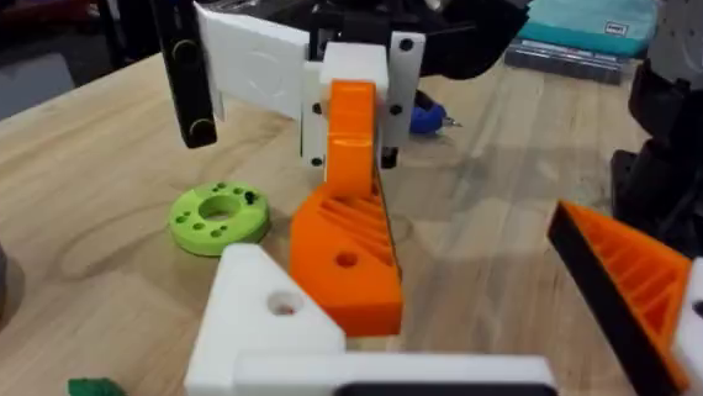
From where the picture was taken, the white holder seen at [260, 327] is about 12cm away.
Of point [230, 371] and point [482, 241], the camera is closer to point [230, 371].
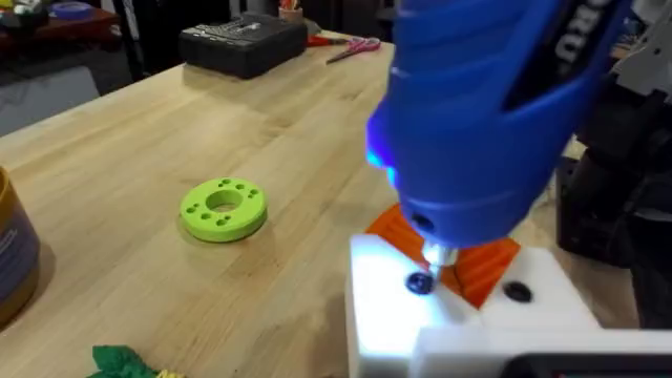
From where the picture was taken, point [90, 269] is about 35cm away.
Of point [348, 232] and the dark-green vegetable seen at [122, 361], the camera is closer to the dark-green vegetable seen at [122, 361].
